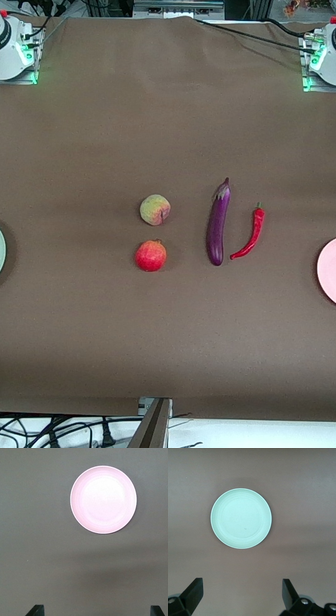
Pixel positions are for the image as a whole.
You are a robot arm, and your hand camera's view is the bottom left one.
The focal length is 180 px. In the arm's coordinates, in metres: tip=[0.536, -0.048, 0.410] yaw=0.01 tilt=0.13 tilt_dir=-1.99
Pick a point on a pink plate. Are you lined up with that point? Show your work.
Pink plate: at (103, 499)
Spot straight below the gripper: (113, 534)
Gap right in the picture ≈ -0.027 m
Gap up in the picture ≈ 0.108 m
Picture right, in the arm's axes = (cos(yaw), sin(yaw)) = (cos(0.01), sin(0.01)) = (1.000, 0.010)
Picture up, in the arm's axes = (-sin(yaw), cos(yaw)) = (-0.010, 1.000)
Move = gap right * picture right + gap up * picture up = -0.027 * (1.000, 0.010) + 0.108 * (-0.010, 1.000) = (-0.028, 0.108) m
Target = tip + move = (0.536, -0.048) + (-0.028, 0.108) = (0.508, 0.060) m
Distance to move = sqrt((-0.028)^2 + 0.108^2) = 0.112 m
Lined up (within 0.02 m)? 0.112 >= 0.02, so no
